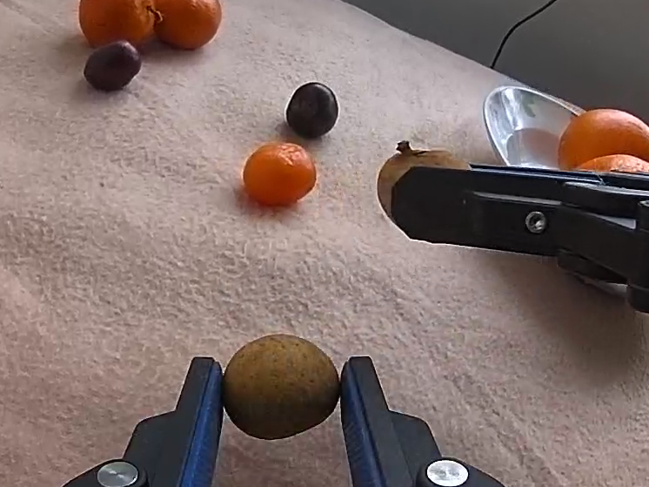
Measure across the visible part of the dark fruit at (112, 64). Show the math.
True span ≈ 2.5 cm
Endpoints: (91, 86), (133, 44)
Apparent span = √((133 − 91)² + (86 − 44)²) = 59 px
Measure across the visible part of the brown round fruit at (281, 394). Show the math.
True span ≈ 2.3 cm
Endpoints: (272, 336), (289, 436)
Apparent span = √((289 − 272)² + (436 − 336)²) = 101 px
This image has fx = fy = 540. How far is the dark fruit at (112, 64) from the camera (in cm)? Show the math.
Distance = focal length × true span ÷ apparent span = 540 × 2.5 ÷ 59 = 22.9 cm
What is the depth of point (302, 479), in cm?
13.3
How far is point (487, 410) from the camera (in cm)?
17.0
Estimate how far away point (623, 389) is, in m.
0.201
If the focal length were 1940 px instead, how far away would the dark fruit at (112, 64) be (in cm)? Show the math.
Distance = focal length × true span ÷ apparent span = 1940 × 2.5 ÷ 59 = 82.2 cm
